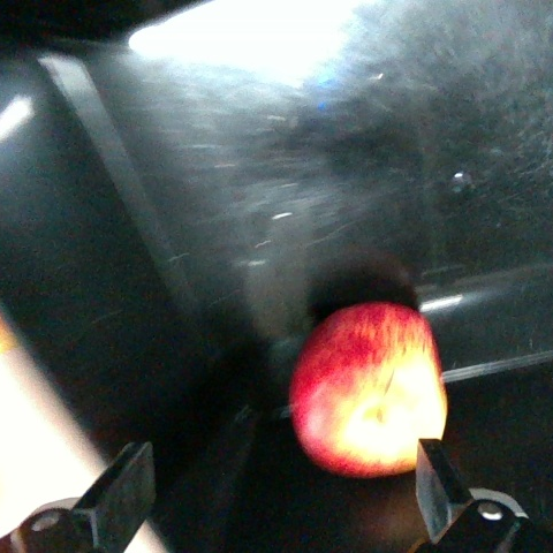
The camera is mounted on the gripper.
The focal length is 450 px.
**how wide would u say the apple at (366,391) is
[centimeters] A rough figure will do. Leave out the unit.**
7

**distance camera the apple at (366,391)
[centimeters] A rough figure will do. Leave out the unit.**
19

